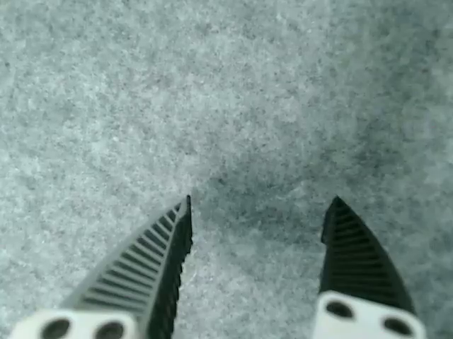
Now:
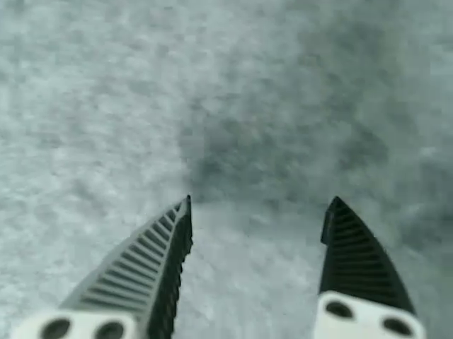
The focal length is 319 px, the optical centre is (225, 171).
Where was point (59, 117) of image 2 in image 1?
[202, 131]
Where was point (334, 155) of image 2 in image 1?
[432, 234]
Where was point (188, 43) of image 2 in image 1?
[340, 104]
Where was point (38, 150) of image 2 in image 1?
[171, 153]
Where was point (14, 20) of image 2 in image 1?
[199, 40]
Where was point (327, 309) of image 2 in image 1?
on the gripper
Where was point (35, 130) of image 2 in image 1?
[176, 135]
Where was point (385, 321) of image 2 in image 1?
on the gripper
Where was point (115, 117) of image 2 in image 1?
[252, 145]
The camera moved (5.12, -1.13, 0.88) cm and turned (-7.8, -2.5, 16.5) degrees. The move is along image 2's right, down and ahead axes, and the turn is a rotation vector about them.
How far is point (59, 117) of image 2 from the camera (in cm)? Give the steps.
In image 1: (202, 131)
Lens distortion: small
Without the rotation = (202, 131) rotated by (7.8, 2.5, -16.5) degrees = (198, 93)
Disparity in x = 198 - 59 = 139 px
Pixels from centre = 198 - 225 = -27 px
Depth = (focal length * move right - pixels from centre * move ahead) / disparity = (319 * 5.12 - (-27) * 0.88) / 139 = (1633.28 - (-23.76)) / 139 = 1657.04 / 139 = 11.9 cm
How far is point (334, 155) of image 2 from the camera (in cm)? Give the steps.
In image 1: (432, 234)
Lens distortion: small
Without the rotation = (432, 234) rotated by (7.8, 2.5, -16.5) degrees = (455, 127)
Disparity in x = 455 - 334 = 121 px
Pixels from centre = 455 - 225 = 230 px
Depth = (focal length * move right - pixels from centre * move ahead) / disparity = (319 * 5.12 - 230 * 0.88) / 121 = (1633.28 - 202.4) / 121 = 1430.88 / 121 = 11.8 cm
